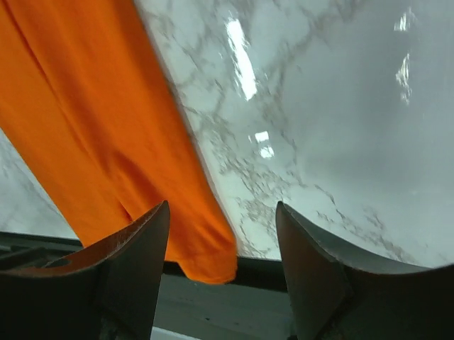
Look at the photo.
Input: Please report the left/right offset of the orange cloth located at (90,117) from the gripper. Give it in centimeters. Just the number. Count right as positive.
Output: -9.6
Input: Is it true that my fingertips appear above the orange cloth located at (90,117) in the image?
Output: no
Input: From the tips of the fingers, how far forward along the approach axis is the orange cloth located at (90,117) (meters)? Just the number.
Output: 0.080
